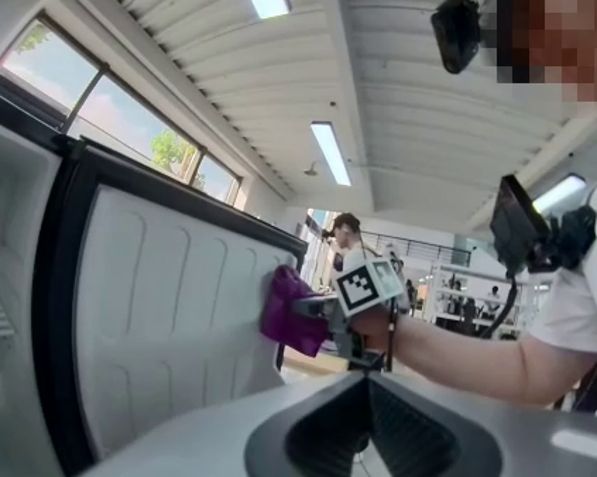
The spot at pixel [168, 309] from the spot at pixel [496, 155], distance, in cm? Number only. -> 271.8
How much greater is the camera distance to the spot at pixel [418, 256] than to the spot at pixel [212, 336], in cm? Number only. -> 273.7
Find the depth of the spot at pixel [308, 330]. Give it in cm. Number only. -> 36.6
